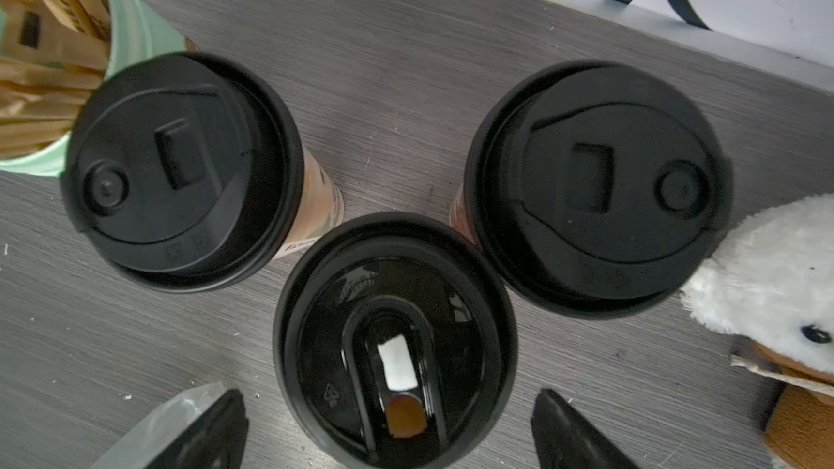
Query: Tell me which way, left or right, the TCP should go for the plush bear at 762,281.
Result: Right.
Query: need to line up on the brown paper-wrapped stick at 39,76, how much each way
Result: Left 12.8 cm, then up 7.9 cm.
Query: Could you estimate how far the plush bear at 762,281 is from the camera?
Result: 21.7 cm.
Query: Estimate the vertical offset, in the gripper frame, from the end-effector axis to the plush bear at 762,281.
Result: Down 4.4 cm.
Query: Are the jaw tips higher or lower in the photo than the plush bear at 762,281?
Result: Lower.
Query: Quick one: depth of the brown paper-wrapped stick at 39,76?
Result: 11.6 cm.
